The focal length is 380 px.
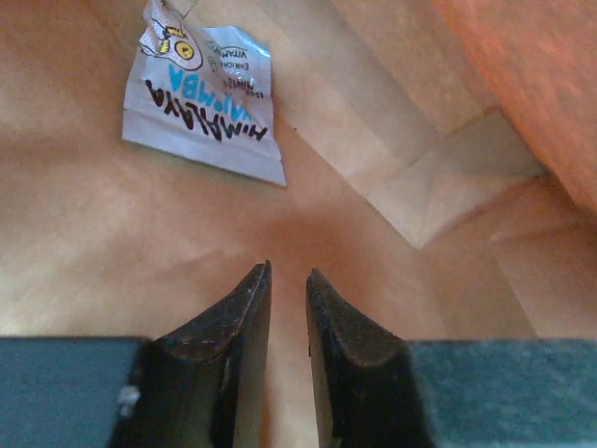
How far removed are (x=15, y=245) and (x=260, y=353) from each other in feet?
0.358

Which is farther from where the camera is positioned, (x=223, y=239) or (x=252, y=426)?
(x=223, y=239)

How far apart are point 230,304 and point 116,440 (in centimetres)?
7.2

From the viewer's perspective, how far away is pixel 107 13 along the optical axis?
0.197 metres

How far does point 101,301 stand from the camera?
0.159 m

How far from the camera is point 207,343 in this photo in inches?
2.96

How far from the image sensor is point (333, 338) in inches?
3.14

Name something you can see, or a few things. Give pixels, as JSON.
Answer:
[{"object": "silver packet", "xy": [208, 111]}]

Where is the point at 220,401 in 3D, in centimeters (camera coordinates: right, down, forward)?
(-1.2, 2.6, 5.5)

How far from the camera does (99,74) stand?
7.43 inches

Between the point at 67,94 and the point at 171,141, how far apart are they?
51mm

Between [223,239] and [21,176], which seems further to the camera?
[223,239]

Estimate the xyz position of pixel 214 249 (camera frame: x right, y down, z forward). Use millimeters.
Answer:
(-45, 13, 201)

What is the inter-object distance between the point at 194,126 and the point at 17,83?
0.264 ft

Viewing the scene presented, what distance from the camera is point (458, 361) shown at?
3.3 centimetres

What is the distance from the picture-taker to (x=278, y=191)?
0.795ft

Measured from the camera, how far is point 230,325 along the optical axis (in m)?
0.087

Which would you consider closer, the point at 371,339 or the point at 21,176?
the point at 371,339
